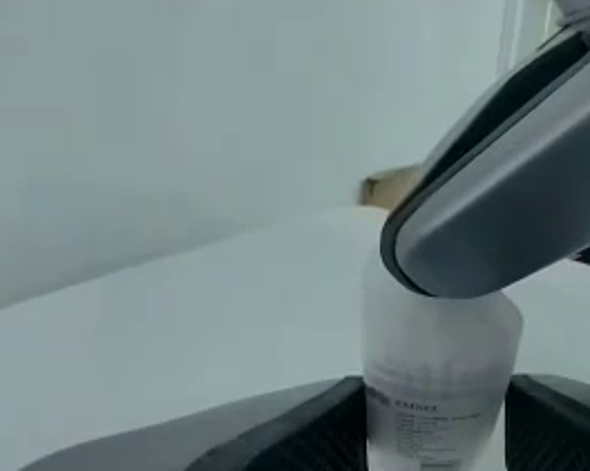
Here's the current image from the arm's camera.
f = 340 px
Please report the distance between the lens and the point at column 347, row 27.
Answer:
Around 527 mm.
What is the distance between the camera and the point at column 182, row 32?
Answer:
Around 373 mm.
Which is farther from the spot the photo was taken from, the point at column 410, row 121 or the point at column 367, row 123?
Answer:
The point at column 410, row 121.
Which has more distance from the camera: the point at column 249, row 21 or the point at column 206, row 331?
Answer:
The point at column 249, row 21.
